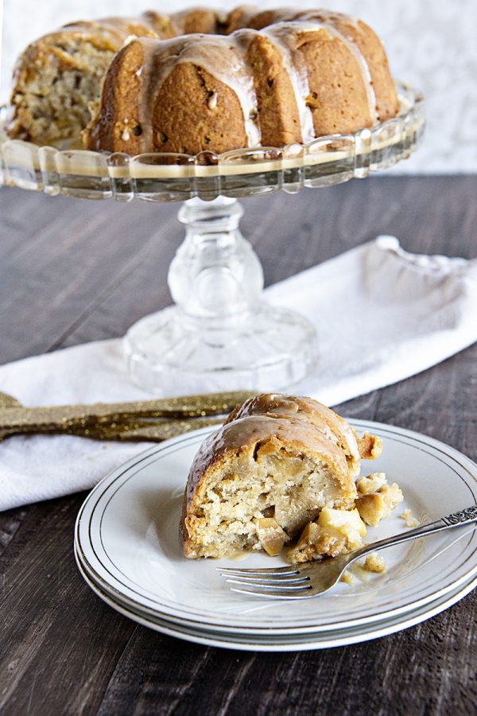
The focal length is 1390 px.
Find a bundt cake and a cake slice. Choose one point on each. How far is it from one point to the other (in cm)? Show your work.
Bundt cake: pixel (202, 80), depth ~ 81.6 cm
Cake slice: pixel (270, 476), depth ~ 68.6 cm
Difference in the image plane ~ 22.5 cm
Depth difference = 81.6 - 68.6 = 13.0 cm
Straight-line distance = sqrt(difference in the image plane**2 + depth difference**2) = sqrt(22.5**2 + 13.0**2) = 26.0 cm
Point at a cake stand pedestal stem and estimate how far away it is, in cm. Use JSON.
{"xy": [218, 317], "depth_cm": 96.9}
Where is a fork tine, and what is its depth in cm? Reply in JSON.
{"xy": [266, 579], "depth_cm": 66.5}
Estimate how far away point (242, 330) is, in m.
0.981
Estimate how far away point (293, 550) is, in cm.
68.3
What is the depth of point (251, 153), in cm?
81.1
